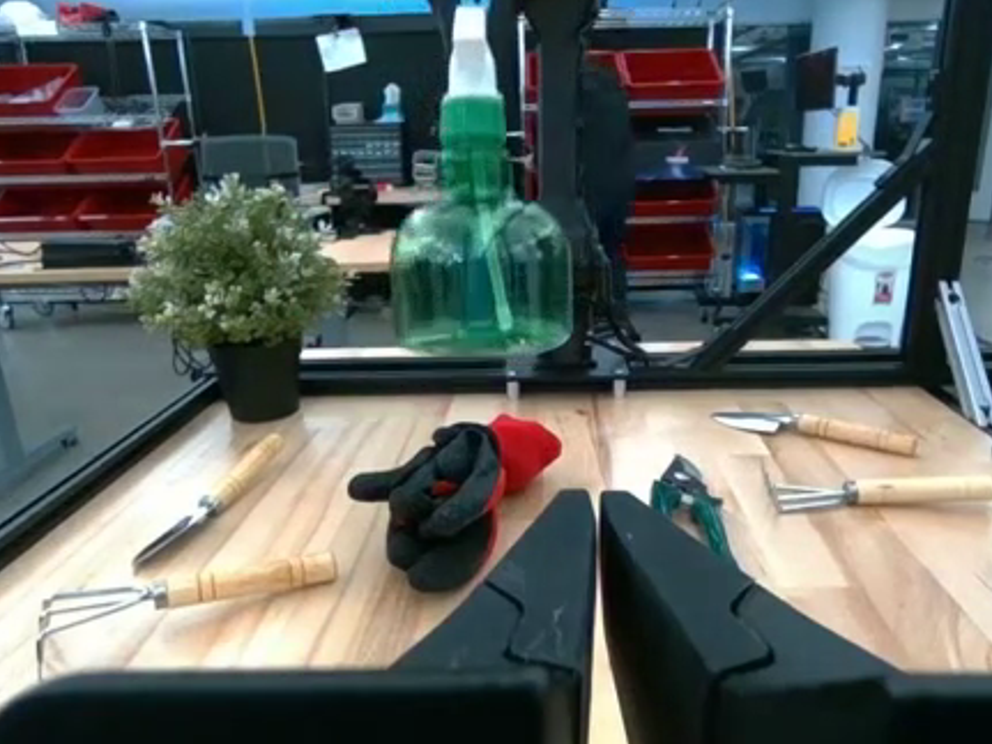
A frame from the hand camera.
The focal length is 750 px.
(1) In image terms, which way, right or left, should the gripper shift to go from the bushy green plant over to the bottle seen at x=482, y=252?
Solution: right
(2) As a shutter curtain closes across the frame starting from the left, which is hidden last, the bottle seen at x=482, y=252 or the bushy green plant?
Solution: the bottle
